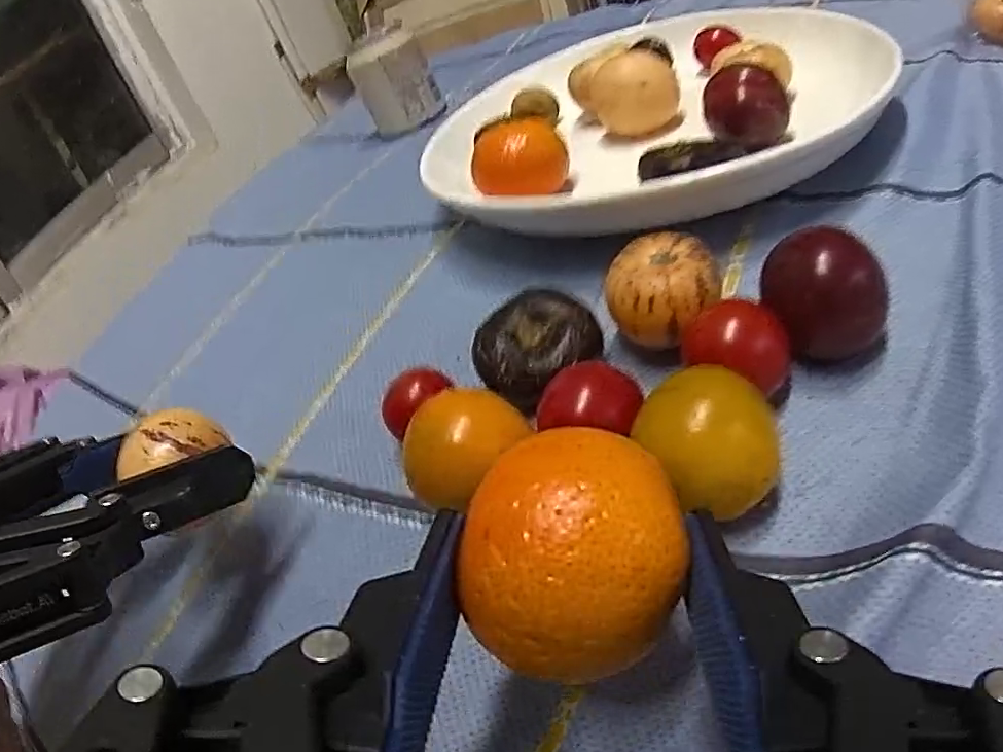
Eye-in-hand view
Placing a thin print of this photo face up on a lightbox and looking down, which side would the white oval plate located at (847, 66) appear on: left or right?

right

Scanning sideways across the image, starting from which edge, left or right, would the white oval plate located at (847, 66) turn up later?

left

